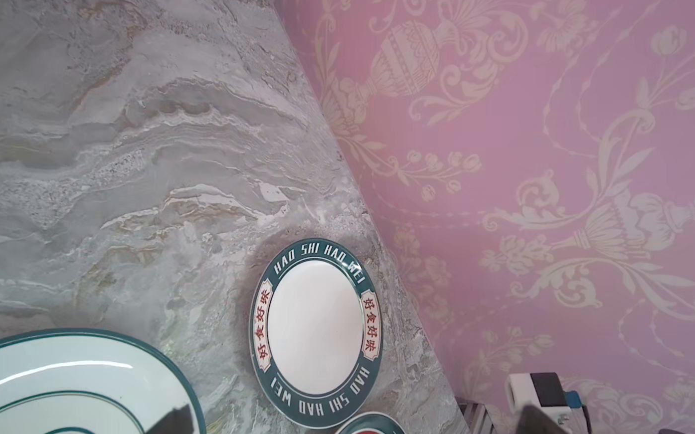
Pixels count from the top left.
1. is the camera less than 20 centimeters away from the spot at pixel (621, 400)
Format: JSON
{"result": false}
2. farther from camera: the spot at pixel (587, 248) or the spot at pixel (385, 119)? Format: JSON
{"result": "spot at pixel (385, 119)"}
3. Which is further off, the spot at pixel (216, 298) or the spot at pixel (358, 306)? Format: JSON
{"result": "spot at pixel (358, 306)"}
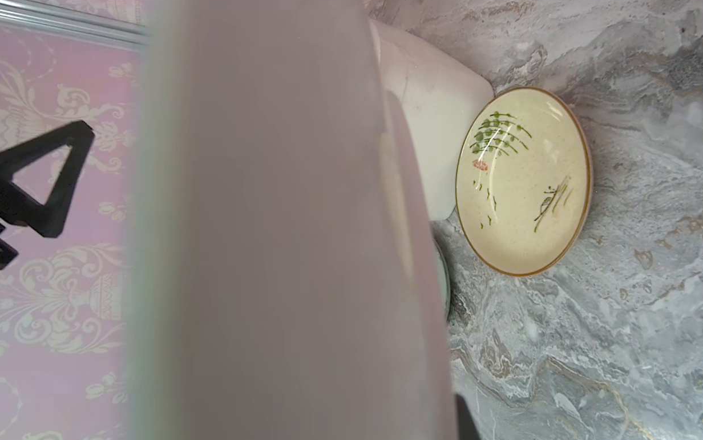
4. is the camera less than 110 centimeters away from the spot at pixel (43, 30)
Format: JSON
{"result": true}
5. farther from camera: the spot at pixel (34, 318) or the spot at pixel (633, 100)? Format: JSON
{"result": "spot at pixel (34, 318)"}
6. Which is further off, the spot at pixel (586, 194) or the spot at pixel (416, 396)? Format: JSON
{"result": "spot at pixel (586, 194)"}
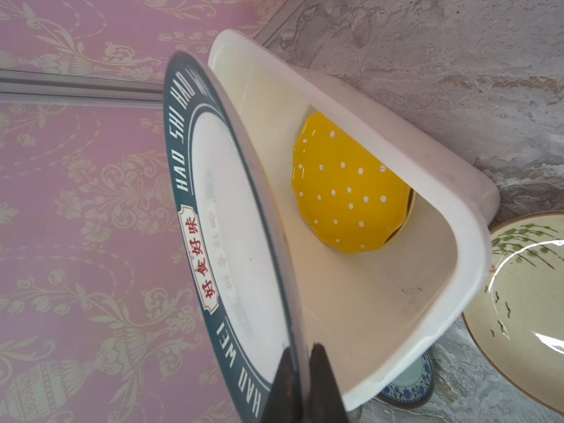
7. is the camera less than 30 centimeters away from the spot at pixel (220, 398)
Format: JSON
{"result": false}
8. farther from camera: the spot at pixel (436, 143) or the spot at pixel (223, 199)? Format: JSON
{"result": "spot at pixel (436, 143)"}
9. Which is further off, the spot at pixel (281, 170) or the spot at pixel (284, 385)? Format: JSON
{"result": "spot at pixel (281, 170)"}
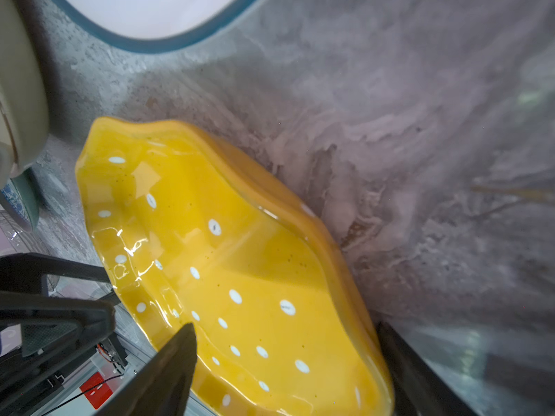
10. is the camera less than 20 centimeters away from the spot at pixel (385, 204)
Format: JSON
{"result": true}
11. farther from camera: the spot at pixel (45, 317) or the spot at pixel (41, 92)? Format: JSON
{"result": "spot at pixel (41, 92)"}
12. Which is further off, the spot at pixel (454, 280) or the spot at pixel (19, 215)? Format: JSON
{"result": "spot at pixel (19, 215)"}
